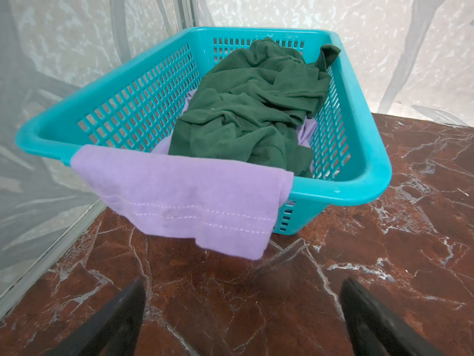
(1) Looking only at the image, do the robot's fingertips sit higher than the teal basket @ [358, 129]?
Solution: no
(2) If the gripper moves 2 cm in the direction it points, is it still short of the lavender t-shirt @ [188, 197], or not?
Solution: yes
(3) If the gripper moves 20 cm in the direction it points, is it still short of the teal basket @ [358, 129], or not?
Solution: no
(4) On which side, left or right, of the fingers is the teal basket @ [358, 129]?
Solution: right
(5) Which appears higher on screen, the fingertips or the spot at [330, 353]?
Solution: the fingertips
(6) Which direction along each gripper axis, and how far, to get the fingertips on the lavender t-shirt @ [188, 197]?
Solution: left 2.9 cm; up 3.0 cm; forward 3.1 cm
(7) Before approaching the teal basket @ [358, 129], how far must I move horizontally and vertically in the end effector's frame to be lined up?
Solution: right 8.4 cm; up 5.2 cm
